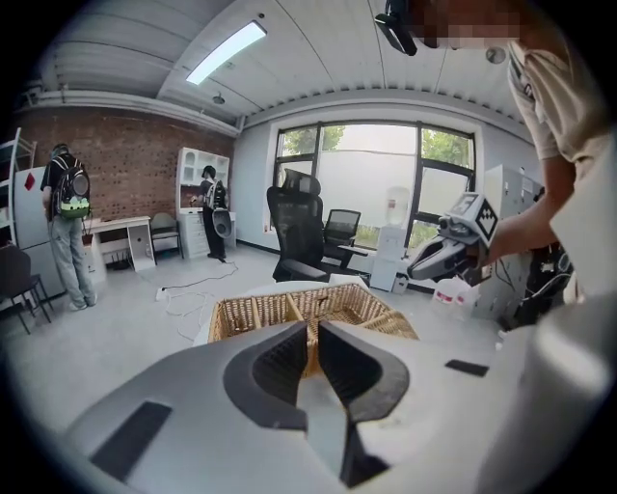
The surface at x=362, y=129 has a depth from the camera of 197 centimetres.
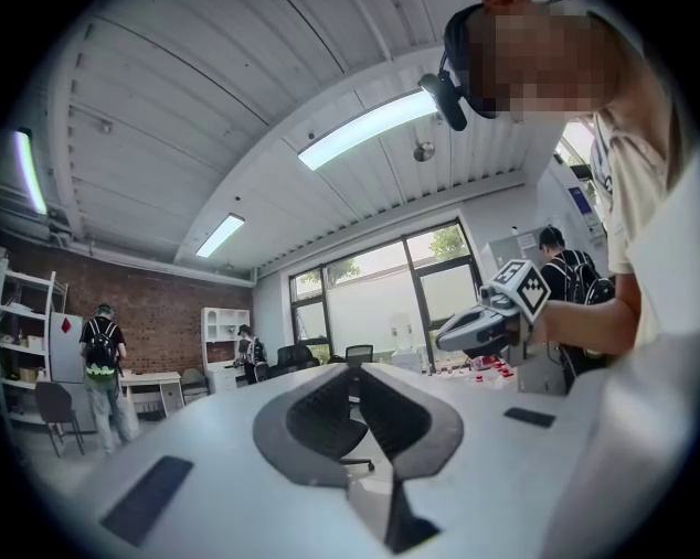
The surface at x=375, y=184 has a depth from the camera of 192 centimetres.
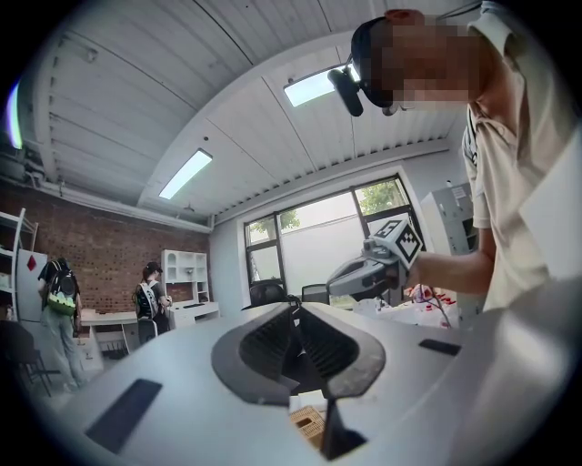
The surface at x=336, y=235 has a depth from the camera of 248 centimetres.
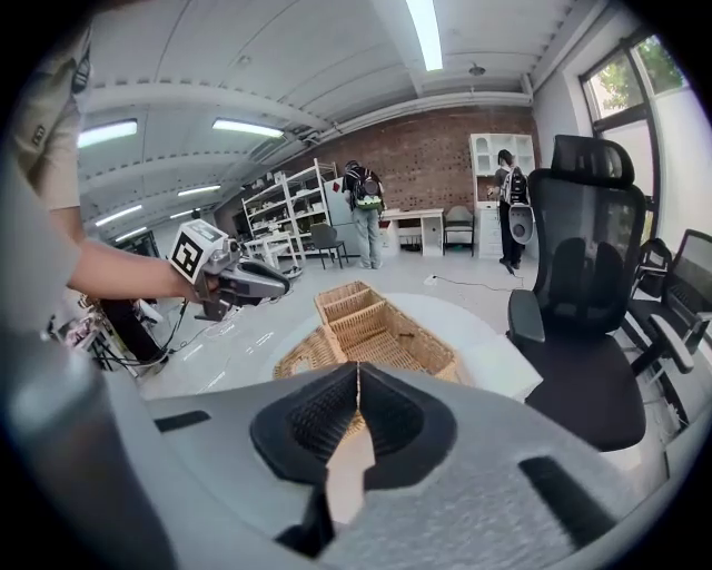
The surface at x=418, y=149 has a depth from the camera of 244 centimetres.
